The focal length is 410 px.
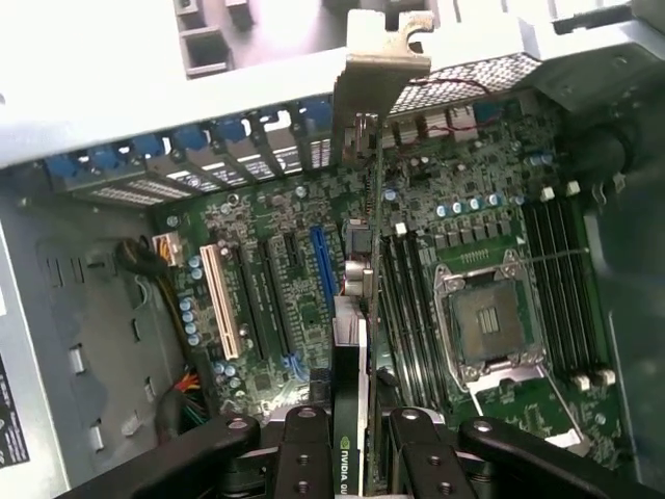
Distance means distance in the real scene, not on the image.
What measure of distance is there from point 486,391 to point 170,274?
0.262 meters

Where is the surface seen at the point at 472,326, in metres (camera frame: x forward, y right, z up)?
(0.318, 0.110, -0.057)

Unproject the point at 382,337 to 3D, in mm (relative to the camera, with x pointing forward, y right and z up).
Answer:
(317, 40, -64)

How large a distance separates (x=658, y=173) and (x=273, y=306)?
26.5 cm

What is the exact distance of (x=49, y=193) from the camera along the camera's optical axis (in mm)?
199

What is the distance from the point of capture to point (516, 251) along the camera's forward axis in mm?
319

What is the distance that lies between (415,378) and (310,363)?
0.083 m

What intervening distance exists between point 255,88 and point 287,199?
154mm

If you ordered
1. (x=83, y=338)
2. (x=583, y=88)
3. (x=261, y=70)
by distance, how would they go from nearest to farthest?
(x=261, y=70)
(x=83, y=338)
(x=583, y=88)

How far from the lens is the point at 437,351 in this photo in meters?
0.317

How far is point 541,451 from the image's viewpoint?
0.289ft

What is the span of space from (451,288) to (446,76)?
160mm

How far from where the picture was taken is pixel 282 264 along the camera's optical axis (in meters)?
0.315

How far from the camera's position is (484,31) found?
0.536ft

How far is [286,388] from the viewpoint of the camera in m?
0.317

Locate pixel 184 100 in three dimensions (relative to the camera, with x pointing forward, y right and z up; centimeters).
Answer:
(16.1, -5.8, 6.1)

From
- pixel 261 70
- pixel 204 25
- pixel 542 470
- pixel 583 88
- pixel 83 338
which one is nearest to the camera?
pixel 542 470

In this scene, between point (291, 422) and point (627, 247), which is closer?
point (291, 422)

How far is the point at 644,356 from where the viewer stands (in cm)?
28.8

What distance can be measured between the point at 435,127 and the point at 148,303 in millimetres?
233

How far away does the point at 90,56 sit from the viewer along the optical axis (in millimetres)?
317

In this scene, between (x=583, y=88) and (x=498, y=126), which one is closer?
(x=583, y=88)

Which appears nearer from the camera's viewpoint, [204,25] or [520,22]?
[520,22]
